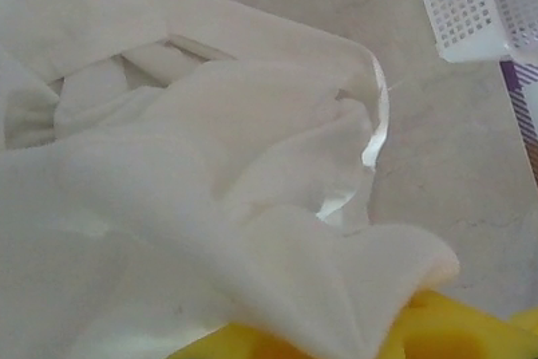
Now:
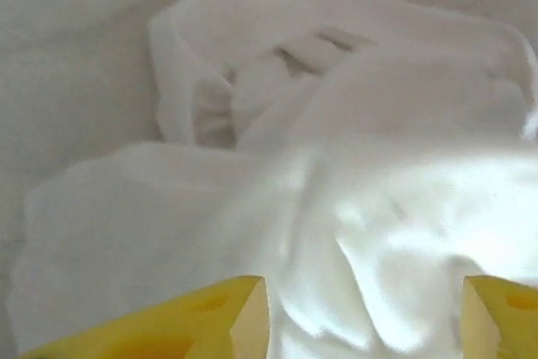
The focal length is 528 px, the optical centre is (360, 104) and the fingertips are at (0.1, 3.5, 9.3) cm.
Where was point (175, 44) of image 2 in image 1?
out of view
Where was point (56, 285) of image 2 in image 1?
out of view
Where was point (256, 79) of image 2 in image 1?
[87, 89]
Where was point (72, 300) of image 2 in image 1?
out of view
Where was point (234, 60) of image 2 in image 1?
[62, 67]
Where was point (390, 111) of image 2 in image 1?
[233, 133]
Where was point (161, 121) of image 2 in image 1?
out of view
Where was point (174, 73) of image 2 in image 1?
out of view
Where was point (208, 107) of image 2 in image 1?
[29, 119]
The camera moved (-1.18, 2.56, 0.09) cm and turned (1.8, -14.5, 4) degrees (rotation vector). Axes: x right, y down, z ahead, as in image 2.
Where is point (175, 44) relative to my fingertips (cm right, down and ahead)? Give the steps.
Same point in image 1: out of view, so can't triangulate
Depth ≈ 31.2 cm
Right of the camera = (x − centre x) × depth / focal length = (175 − 360) × 31.2 / 528 = -10.9 cm
Down from the camera = (y − centre y) × depth / focal length = (44 − 104) × 31.2 / 528 = -3.5 cm
Offset = (right, down, depth) − fingertips = (-10.9, -3.5, 31.2) − (0.1, 3.5, 9.3) = (-11.0, -7.0, 21.9) cm
Between the fingers? no
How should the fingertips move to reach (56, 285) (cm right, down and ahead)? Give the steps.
Same point in image 1: out of view, so can't triangulate
Depth ≈ 24.3 cm
Right of the camera ≈ -14.2 cm
Down from the camera ≈ 8.4 cm
Offset = (right, down, depth) − fingertips = (-14.2, 8.4, 24.3) − (0.1, 3.5, 9.3) = (-14.3, 4.9, 15.0) cm
Between the fingers? no
